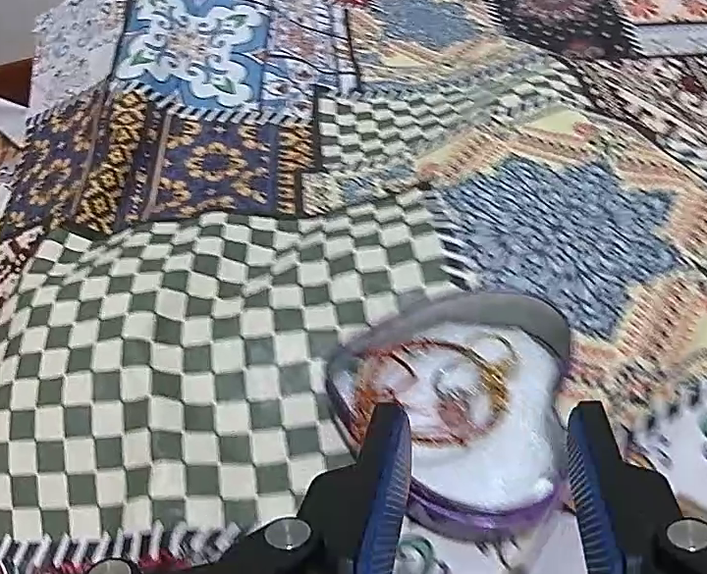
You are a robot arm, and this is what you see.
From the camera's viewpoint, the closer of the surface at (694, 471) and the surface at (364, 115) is the surface at (694, 471).
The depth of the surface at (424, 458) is 0.208 m.
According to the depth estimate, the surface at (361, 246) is 0.306 m from the camera.
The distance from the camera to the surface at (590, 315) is 0.269 m.
